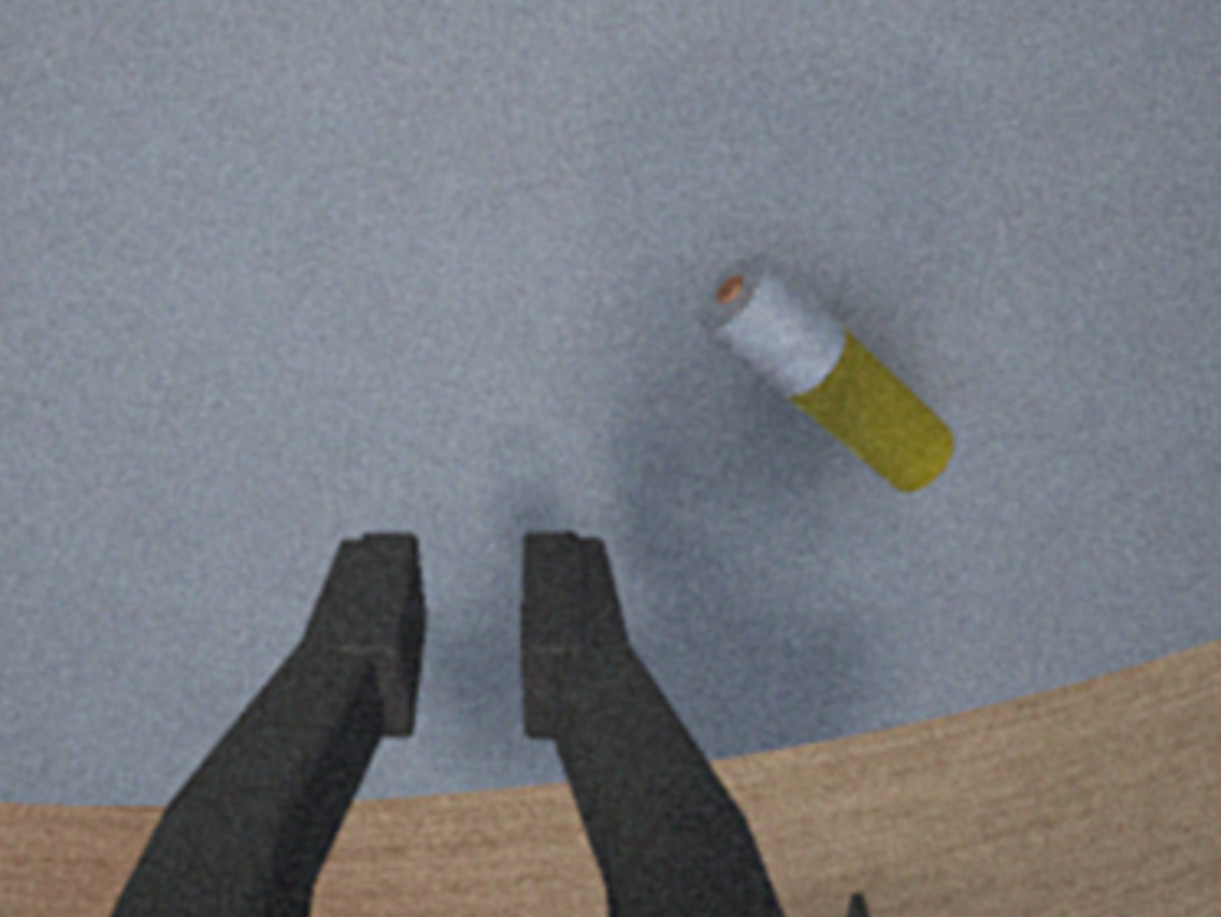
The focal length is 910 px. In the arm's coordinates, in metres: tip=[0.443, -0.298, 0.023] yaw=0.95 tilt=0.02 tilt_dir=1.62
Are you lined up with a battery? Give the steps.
Battery: pixel (826, 371)
Going straight down, the gripper lands at: (491, 308)
Offset right in the picture ≈ 0.073 m
Offset up in the picture ≈ -0.006 m
Picture right, in the arm's axes = (cos(yaw), sin(yaw)) = (cos(0.95), sin(0.95)) = (0.582, 0.813)
Picture up, in the arm's axes = (-sin(yaw), cos(yaw)) = (-0.813, 0.582)
Move = offset right · picture right + offset up · picture up = 0.073 · (0.582, 0.813) + (-0.006) · (-0.813, 0.582) = (0.047, 0.056) m
Goal = tip + move = (0.443, -0.298) + (0.047, 0.056) = (0.490, -0.242) m
Length of the move = √(0.047² + 0.056²) = 0.073 m
Lined up (within 0.02 m)? 0.073 ≥ 0.02, so no
